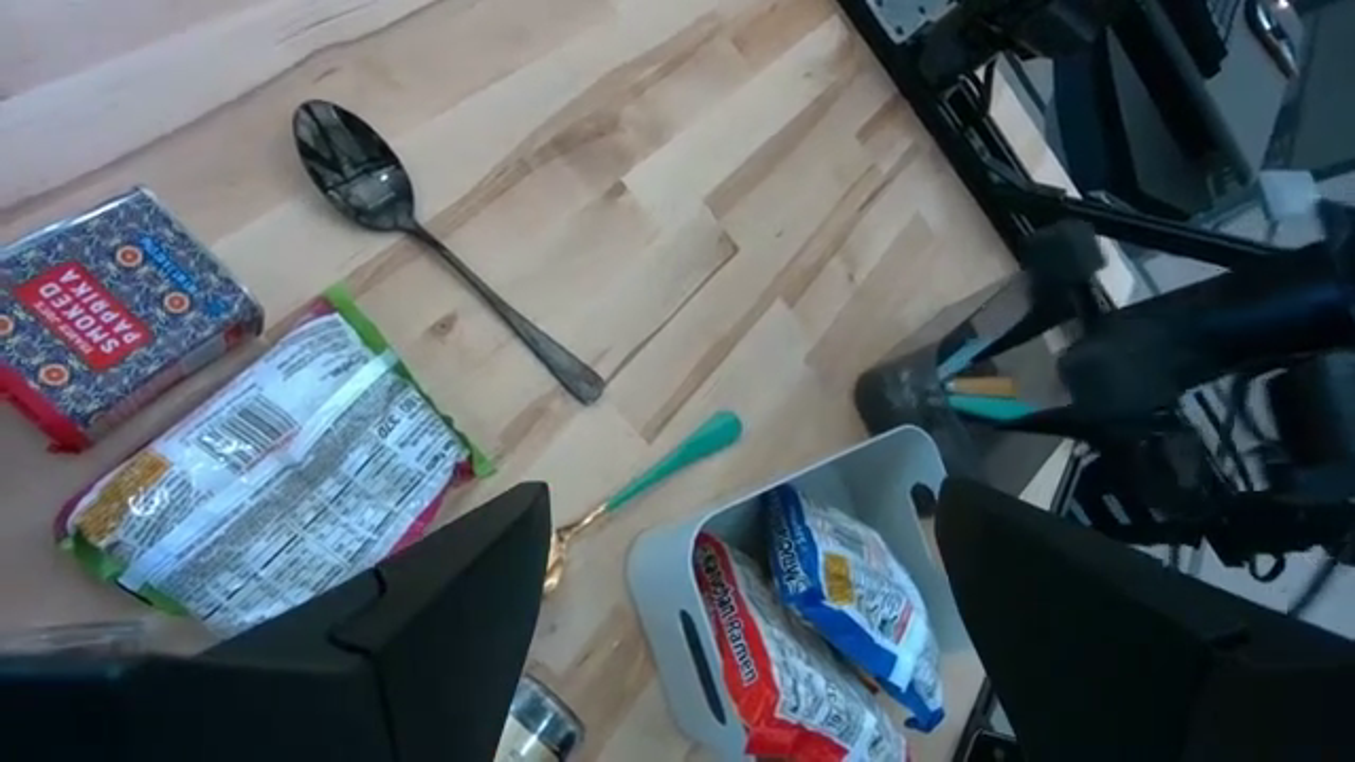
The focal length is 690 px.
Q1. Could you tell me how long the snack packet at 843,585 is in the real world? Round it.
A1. 12 cm.

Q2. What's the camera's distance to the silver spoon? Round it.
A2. 33 cm.

